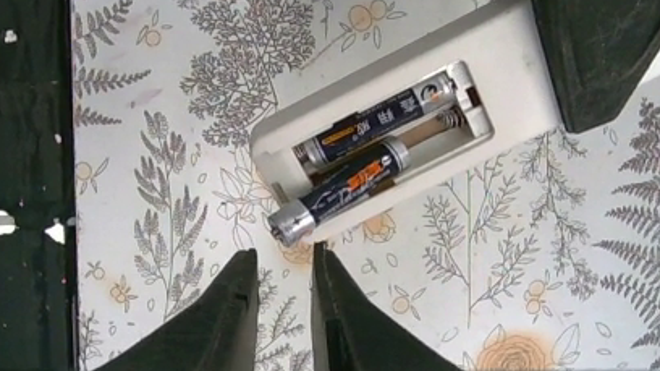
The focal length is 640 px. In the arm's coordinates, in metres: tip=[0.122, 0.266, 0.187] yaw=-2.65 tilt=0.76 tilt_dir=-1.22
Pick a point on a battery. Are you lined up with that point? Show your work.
Battery: at (384, 157)
Going straight down, the gripper lands at: (276, 245)
Error right in the picture ≈ 0.029 m
Error up in the picture ≈ 0.023 m
Picture right, in the arm's axes = (cos(yaw), sin(yaw)) = (cos(-2.65), sin(-2.65)) = (-0.882, -0.472)
Picture up, in the arm's axes = (-sin(yaw), cos(yaw)) = (0.472, -0.882)
Move = error right × picture right + error up × picture up = 0.029 × (-0.882, -0.472) + 0.023 × (0.472, -0.882) = (-0.015, -0.034) m
New position = tip + move = (0.122, 0.266) + (-0.015, -0.034) = (0.107, 0.232) m
Distance to move = √((-0.015)² + (-0.034)²) = 0.037 m
Lined up (within 0.02 m)? 0.037 ≥ 0.02, so no
